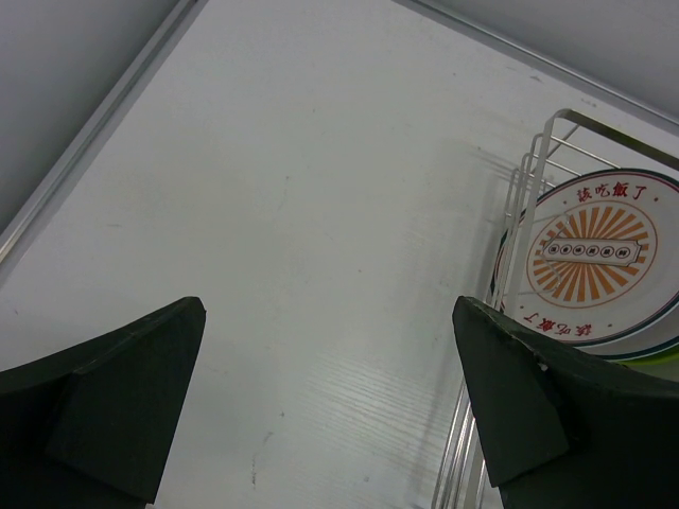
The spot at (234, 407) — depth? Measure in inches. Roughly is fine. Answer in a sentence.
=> From the viewpoint of this photo, the spot at (234, 407) is 14 inches away.
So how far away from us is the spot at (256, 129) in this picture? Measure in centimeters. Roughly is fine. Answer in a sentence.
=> From the lens, the spot at (256, 129) is about 44 centimeters away.
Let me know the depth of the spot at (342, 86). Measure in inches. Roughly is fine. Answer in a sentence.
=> In camera coordinates, the spot at (342, 86) has a depth of 19 inches.
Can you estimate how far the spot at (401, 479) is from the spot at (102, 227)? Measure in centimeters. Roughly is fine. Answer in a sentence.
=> The spot at (102, 227) and the spot at (401, 479) are 36 centimeters apart.
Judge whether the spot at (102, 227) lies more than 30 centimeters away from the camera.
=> Yes
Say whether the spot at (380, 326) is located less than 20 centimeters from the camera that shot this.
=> No
